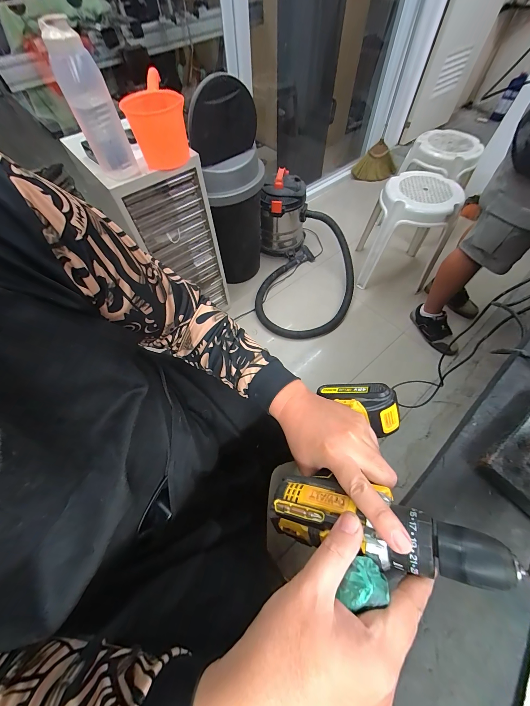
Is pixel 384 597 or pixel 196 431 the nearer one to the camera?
pixel 384 597

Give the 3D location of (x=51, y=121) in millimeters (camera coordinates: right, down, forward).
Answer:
(-943, -1026, 1135)

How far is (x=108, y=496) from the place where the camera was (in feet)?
0.86

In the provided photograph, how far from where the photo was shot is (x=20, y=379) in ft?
0.60

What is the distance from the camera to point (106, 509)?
0.851 feet

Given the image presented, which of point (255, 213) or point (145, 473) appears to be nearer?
point (145, 473)

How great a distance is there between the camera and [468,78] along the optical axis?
1738 millimetres

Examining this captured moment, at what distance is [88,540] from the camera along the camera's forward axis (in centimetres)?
25.2

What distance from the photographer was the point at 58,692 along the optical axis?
0.19 m

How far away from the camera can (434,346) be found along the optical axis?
1.18m

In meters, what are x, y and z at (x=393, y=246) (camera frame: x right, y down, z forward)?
(0.770, -0.641, 1.539)

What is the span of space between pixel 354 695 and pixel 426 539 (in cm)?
10.5

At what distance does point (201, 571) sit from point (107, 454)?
240mm

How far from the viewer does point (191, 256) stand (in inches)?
39.52

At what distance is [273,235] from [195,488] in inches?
53.37

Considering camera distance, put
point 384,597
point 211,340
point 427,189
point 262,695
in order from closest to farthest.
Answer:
point 262,695 → point 384,597 → point 211,340 → point 427,189

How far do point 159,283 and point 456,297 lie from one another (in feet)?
4.80

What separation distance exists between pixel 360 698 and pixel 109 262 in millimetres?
376

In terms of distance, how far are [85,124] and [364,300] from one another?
125.8cm

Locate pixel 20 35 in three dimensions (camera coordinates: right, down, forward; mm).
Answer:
(-896, -1165, 940)

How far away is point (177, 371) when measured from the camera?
0.46m

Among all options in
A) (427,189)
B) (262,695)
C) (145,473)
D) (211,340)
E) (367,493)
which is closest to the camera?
(262,695)

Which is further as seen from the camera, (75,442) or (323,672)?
(75,442)
